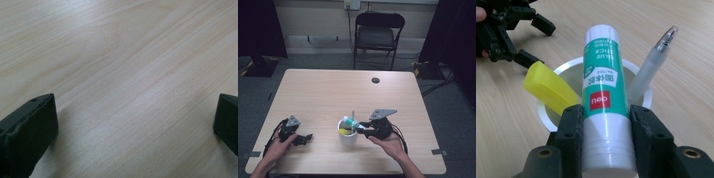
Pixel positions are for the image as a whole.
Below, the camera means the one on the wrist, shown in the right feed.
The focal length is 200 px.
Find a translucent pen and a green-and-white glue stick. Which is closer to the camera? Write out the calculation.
Translucent pen: pixel (651, 64), depth ≈ 13.0 cm
Green-and-white glue stick: pixel (602, 82), depth ≈ 10.7 cm
Compare the depths: 10.7 < 13.0
Closer to the camera: green-and-white glue stick
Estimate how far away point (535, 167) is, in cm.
6.2
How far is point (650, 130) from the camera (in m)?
0.078
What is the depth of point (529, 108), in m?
0.274
